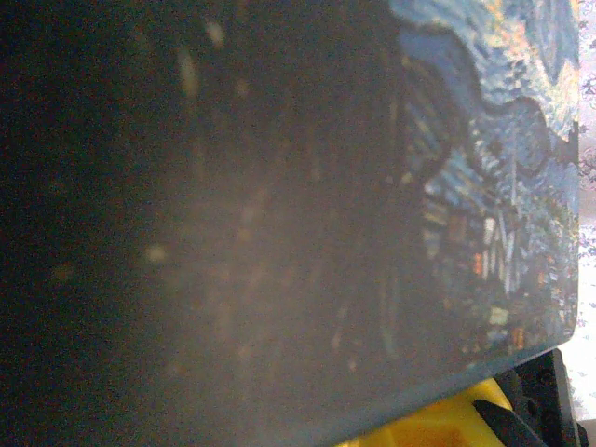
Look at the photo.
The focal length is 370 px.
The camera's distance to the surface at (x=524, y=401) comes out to 135 millimetres.
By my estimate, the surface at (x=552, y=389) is 138 millimetres from the camera.
